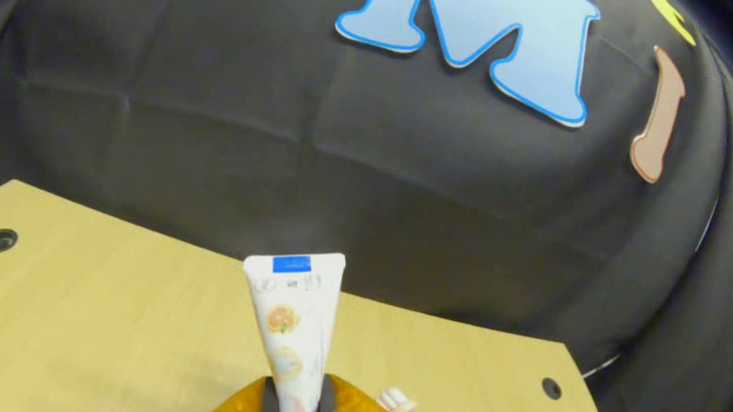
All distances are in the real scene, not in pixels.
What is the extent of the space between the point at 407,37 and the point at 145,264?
486 millimetres

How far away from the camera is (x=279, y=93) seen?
40.6 cm

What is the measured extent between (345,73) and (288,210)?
0.760 feet

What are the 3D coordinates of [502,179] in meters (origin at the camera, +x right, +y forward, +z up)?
(0.197, 0.436, 0.047)

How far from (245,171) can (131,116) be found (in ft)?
0.79

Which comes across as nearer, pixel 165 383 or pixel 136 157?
pixel 165 383

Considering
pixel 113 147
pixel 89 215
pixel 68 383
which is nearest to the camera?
pixel 68 383

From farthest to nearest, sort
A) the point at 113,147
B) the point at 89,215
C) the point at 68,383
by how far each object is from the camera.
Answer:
1. the point at 113,147
2. the point at 89,215
3. the point at 68,383

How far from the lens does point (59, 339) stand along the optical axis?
0.18 meters

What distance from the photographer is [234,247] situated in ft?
1.54

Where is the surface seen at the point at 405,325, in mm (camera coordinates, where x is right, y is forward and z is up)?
(58, 403, -178)

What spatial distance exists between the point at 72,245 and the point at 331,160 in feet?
1.27

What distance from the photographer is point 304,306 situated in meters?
0.10

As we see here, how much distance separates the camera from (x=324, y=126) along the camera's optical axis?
1.363 ft

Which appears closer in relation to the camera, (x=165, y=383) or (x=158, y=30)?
(x=165, y=383)

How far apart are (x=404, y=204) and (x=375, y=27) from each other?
278mm

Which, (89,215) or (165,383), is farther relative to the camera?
(89,215)

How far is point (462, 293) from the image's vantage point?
487mm

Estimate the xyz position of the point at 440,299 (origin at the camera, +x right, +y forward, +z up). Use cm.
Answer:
(12.4, 48.8, -16.4)

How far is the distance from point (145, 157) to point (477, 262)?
561 millimetres

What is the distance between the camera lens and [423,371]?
328 millimetres

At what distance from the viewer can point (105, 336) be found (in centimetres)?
21.7

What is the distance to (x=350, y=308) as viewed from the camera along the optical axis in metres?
0.40
